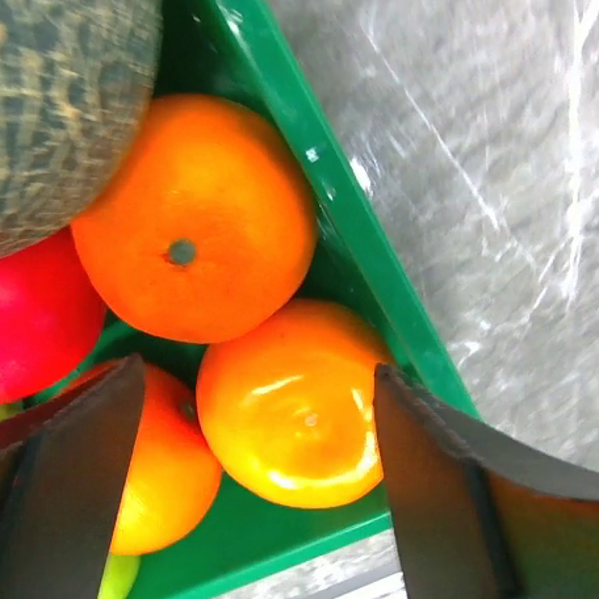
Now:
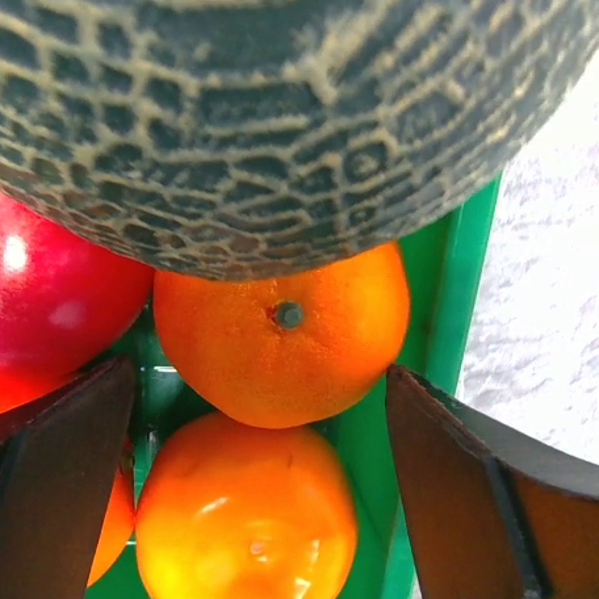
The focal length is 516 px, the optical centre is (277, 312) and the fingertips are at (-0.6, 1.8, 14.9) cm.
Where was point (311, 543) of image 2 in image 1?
[352, 394]
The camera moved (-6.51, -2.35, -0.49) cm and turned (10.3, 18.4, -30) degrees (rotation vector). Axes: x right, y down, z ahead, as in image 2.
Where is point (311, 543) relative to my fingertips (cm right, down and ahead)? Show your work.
In image 1: (352, 394)
Lens distortion: small
With the camera's turn undone = (352, 394) rotated by (-10.3, -18.4, 30) degrees = (111, 476)
Disparity in x = 111 - 311 = -200 px
Pixels from centre = 111 - 277 = -166 px
Depth = (focal length * move right - pixels from centre * move ahead) / disparity = (516 * (-6.51) - (-166) * (-0.49)) / (-200) = (-3359.16 - 81.34) / (-200) = -3440.5 / (-200) = 17.2 cm
Right of the camera = (x - centre x) * depth / focal length = (311 - 277) * 17.2 / 516 = 1.1 cm
Down from the camera = (y - centre y) * depth / focal length = (543 - 312) * 17.2 / 516 = 7.7 cm
Offset = (right, down, depth) - fingertips = (1.1, 7.7, 17.2) - (-0.6, 1.8, 14.9) = (1.7, 5.9, 2.3) cm
Between the fingers? no
